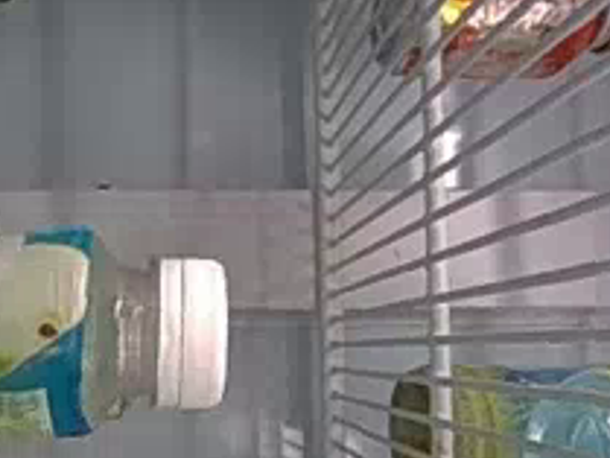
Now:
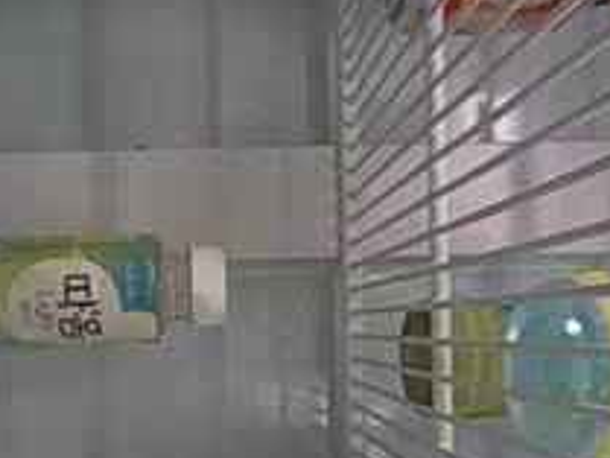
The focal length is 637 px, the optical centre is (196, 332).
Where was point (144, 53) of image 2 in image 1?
[109, 86]
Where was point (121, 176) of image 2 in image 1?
[82, 218]
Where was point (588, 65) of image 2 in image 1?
[571, 112]
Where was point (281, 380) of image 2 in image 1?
[255, 441]
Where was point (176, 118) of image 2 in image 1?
[143, 155]
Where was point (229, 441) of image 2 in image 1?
out of view
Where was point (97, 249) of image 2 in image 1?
hidden
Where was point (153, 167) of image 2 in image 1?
[117, 209]
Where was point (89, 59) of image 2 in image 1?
[48, 90]
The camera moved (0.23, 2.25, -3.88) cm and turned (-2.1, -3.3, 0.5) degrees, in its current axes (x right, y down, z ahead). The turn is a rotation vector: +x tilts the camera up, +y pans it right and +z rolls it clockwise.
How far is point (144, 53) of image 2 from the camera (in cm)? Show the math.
Match in image 1: (109, 86)
Lens distortion: small
Corrected for the turn = (109, 86) rotated by (2.1, 3.3, -0.5) degrees = (143, 61)
Parallax in y = 61 - 53 = 8 px, too small to triangulate
Estimated depth ~ 48.1 cm
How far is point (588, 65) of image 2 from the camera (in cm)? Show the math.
Match in image 1: (571, 112)
Lens distortion: small
Corrected for the turn = (571, 112) rotated by (2.1, 3.3, -0.5) degrees = (626, 73)
Parallax in x = 626 - 588 = 38 px
Pixels from centre = 626 - 196 = 430 px
Depth = (focal length * move right - pixels from centre * move ahead) / parallax = (637 * 0.23 - 430 * (-3.88)) / 38 = (146.51 - (-1668.4)) / 38 = 1814.91 / 38 = 47.8 cm
